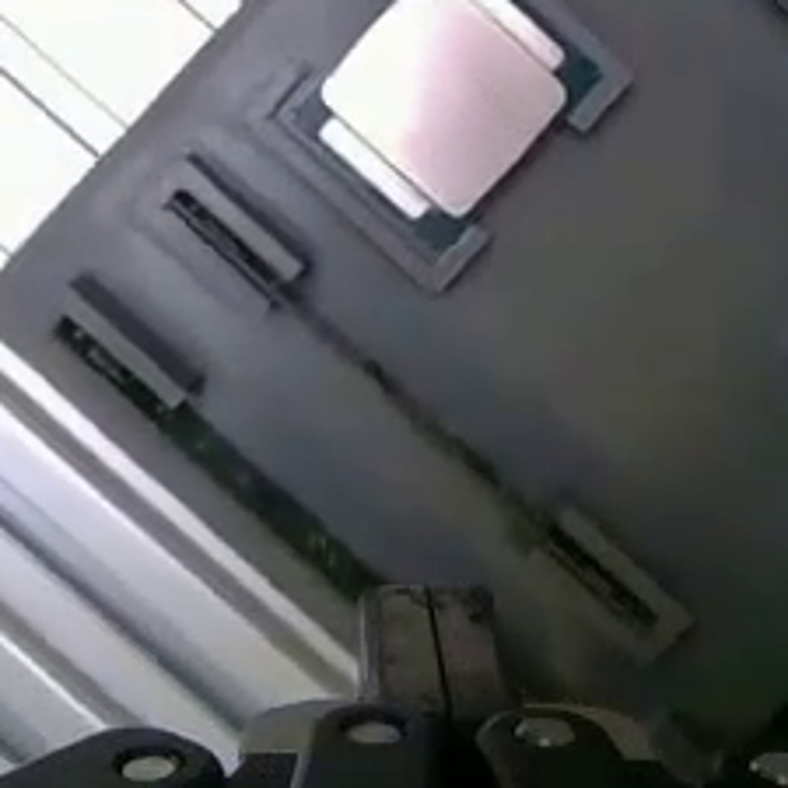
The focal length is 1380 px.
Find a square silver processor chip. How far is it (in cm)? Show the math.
Pixel: (446, 92)
Opposite edges: (368, 182), (518, 10)
Apparent span = sqrt((518 - 368)^2 + (182 - 10)^2) = 228 px
Actual span: about 4.9 cm
Distance = focal length * actual span / apparent span = 1380 * 4.9 / 228 = 29.7 cm
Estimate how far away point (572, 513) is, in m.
0.290
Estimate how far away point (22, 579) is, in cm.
32.0
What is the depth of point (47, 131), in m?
0.318
